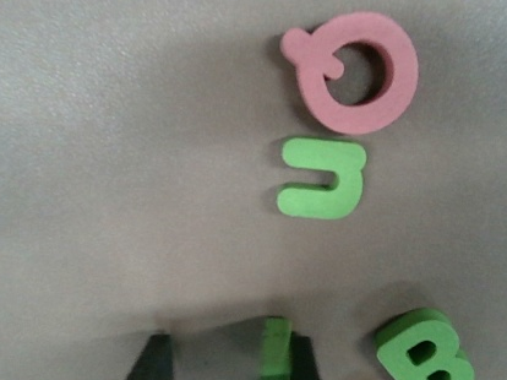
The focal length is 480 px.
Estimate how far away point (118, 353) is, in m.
0.161
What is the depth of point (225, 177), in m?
0.145
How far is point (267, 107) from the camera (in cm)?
14.0
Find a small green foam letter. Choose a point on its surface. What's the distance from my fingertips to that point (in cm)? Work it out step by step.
Where the fingertips would meet: pixel (228, 379), depth ≈ 16.4 cm
Small green foam letter: pixel (419, 351), depth ≈ 15.6 cm
Ahead = object depth - fingertip depth = 15.6 - 16.4 = -0.8 cm
Right of the fingertips ≈ 6.3 cm
Down from the fingertips ≈ -1.3 cm
Total distance = sqrt(ahead^2 + right^2 + down^2) = sqrt((-0.8)^2 + 6.3^2 + (-1.3)^2) = 6.5 cm
